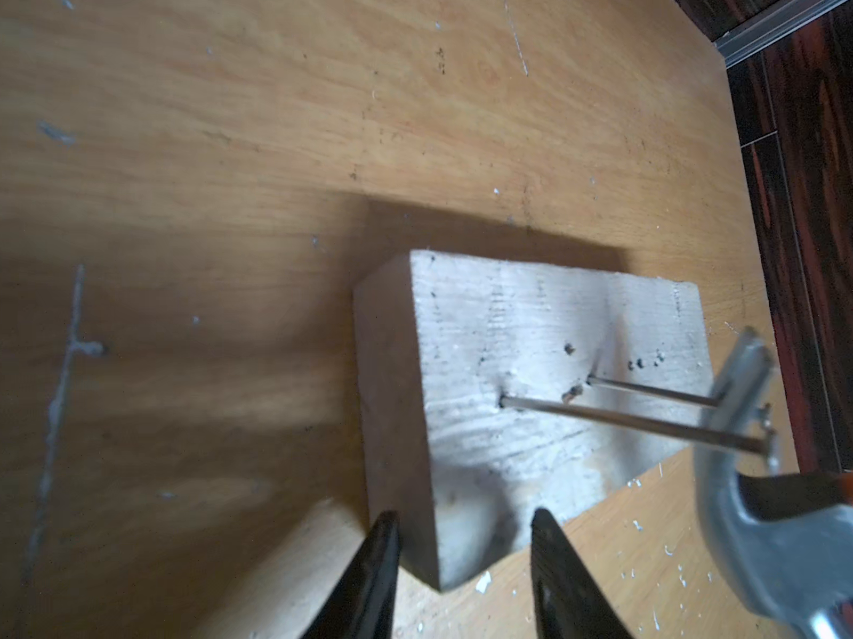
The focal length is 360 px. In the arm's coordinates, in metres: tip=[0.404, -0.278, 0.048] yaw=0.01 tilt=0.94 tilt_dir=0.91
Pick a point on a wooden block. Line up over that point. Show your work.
Wooden block: pixel (516, 342)
Going straight down, the gripper lands at: (457, 524)
Error right in the image ≈ 0.016 m
Error up in the image ≈ 0.046 m
Image right, in the arm's axes = (cos(yaw), sin(yaw)) = (cos(0.01), sin(0.01)) = (1.000, 0.010)
Image up, in the arm's axes = (-sin(yaw), cos(yaw)) = (-0.010, 1.000)
Move = error right × image right + error up × image up = 0.016 × (1.000, 0.010) + 0.046 × (-0.010, 1.000) = (0.016, 0.046) m
Goal = tip + move = (0.404, -0.278) + (0.016, 0.046) = (0.420, -0.232) m
Distance to move = √(0.016² + 0.046²) = 0.049 m
Already lined up (within 0.02 m)? 0.049 ≥ 0.02, so no
